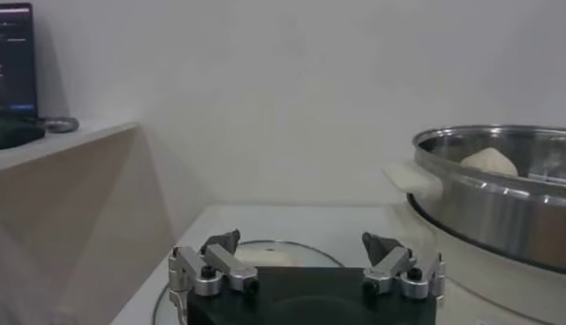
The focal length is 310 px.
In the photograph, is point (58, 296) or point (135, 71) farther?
point (58, 296)

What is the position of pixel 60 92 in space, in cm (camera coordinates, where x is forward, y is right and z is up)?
(74.3, -52.3, 16.4)

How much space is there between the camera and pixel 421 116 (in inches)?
25.47

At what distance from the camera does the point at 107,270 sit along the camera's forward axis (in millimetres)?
851

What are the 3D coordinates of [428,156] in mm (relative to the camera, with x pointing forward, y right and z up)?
(322, 152, 6)

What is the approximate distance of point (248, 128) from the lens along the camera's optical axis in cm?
70.3

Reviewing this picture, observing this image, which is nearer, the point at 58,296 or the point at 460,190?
the point at 460,190

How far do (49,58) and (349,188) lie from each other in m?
0.75

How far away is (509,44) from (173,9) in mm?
676

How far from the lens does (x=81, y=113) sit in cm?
74.9

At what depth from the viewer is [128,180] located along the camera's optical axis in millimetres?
775

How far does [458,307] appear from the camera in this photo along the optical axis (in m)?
0.31

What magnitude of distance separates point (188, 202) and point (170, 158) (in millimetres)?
116

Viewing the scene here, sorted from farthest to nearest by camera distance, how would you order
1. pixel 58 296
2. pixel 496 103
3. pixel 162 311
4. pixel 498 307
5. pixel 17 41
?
pixel 58 296
pixel 17 41
pixel 496 103
pixel 162 311
pixel 498 307

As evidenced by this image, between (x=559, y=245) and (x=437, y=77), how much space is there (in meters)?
0.46

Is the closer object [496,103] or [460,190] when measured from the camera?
[460,190]

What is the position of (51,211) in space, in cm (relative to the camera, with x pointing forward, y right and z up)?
(82.7, -60.6, -12.8)

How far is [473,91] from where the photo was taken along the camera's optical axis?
0.62m

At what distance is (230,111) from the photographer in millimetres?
698

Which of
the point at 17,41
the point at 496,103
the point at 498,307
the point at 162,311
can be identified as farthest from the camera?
the point at 17,41

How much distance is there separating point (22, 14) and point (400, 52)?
2.637ft

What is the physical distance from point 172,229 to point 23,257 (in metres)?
0.46

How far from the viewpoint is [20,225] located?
85.1 cm
